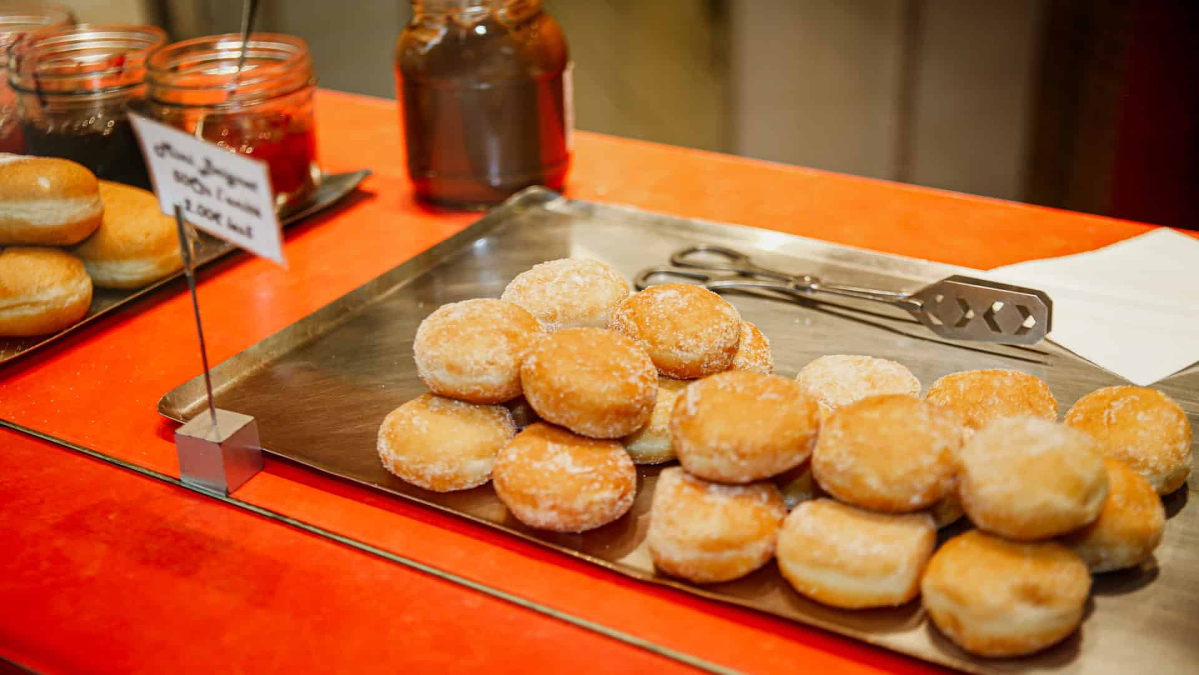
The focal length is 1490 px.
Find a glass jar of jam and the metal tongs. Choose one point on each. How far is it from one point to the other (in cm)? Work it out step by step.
Glass jar of jam: pixel (243, 102), depth ≈ 88.6 cm
Metal tongs: pixel (925, 303), depth ≈ 79.6 cm
Difference across the image ≈ 40.3 cm
Depth difference = 88.6 − 79.6 = 9.0 cm
Total distance = √(difference across the image² + depth difference²) = √(40.3² + 9.0²) = 41.3 cm
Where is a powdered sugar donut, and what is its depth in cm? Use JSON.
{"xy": [854, 554], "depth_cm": 56.0}
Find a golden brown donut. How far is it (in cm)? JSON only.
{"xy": [1005, 594], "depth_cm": 53.7}
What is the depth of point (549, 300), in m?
0.72
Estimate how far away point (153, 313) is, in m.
0.84
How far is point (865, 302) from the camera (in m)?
0.83
